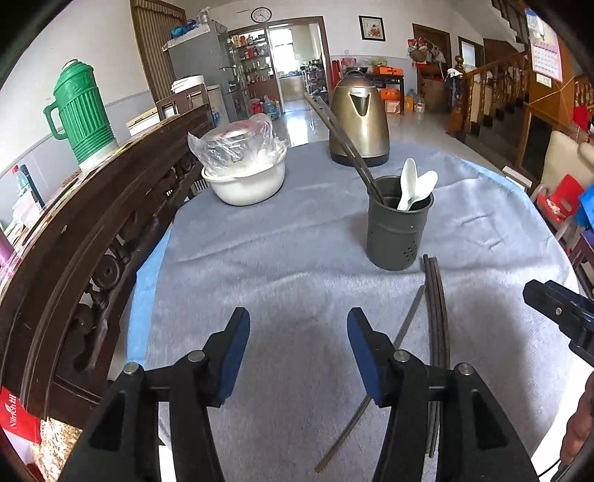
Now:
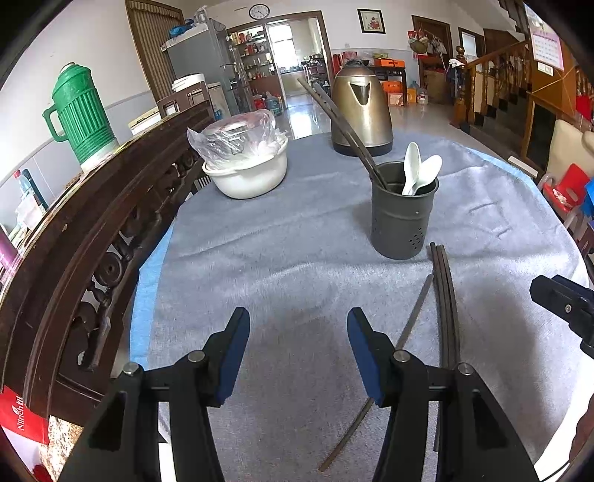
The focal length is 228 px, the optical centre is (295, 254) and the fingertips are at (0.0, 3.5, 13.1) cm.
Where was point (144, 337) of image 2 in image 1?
[141, 340]
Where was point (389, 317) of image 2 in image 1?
[382, 326]
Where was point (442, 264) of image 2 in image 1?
[434, 275]
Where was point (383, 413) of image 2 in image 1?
[375, 417]
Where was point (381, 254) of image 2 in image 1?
[376, 265]
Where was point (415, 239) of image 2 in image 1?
[409, 251]
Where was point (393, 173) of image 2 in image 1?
[390, 186]
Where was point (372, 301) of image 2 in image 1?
[366, 310]
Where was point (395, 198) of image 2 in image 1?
[391, 213]
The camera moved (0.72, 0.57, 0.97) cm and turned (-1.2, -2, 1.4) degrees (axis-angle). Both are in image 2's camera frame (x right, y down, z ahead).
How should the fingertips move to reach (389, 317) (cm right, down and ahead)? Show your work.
In image 1: (382, 326)
Lens distortion: small
With the camera's turn undone = (382, 326) rotated by (1.2, 2, -1.4) degrees = (392, 320)
Disparity in x = 392 − 389 = 3 px, too small to triangulate
Depth by eye ≈ 22.6 cm
Right of the camera ≈ 10.2 cm
Down from the camera ≈ 6.9 cm
Offset = (right, down, depth) − fingertips = (10.2, 6.9, 22.6) − (0.0, 3.5, 13.1) = (10.2, 3.4, 9.5) cm
Between the fingers? no
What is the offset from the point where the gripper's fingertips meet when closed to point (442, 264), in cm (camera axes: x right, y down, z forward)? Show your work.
In image 1: (434, 275)
Lens distortion: too large to triangulate
Depth by eye ≈ 23.7 cm
Right of the camera ≈ 17.9 cm
Down from the camera ≈ 1.2 cm
Offset = (right, down, depth) − fingertips = (17.9, 1.2, 23.7) − (0.0, 3.5, 13.1) = (17.9, -2.3, 10.6) cm
Between the fingers? no
